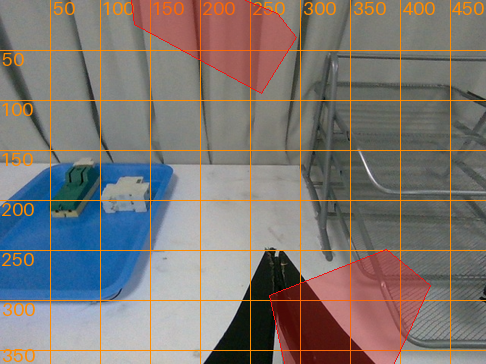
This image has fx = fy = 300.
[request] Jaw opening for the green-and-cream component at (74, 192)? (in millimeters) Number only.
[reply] 57
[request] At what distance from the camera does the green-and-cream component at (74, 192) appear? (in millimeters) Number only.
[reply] 551
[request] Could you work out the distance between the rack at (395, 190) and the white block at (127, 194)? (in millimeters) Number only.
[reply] 420
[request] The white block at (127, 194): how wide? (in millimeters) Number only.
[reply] 84
